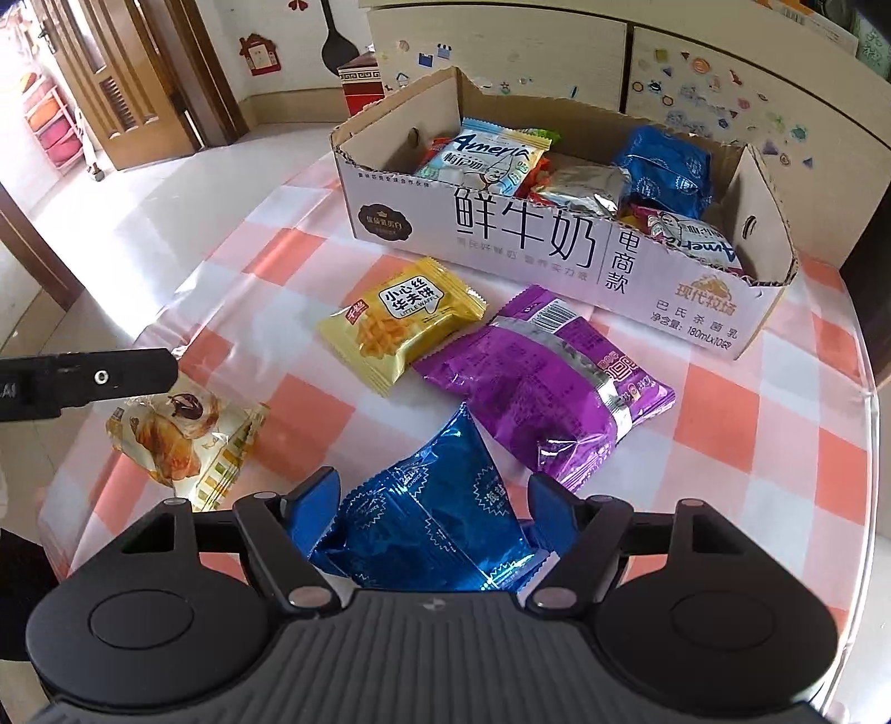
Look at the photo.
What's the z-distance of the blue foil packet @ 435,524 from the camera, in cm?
11.5 cm
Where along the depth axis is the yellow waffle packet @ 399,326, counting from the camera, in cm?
23.3 cm
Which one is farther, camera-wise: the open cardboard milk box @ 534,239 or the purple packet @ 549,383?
the open cardboard milk box
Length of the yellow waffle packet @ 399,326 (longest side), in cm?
8.7 cm
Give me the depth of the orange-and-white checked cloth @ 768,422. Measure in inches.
7.5 in
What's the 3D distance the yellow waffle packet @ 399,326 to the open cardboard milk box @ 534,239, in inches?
3.6 in
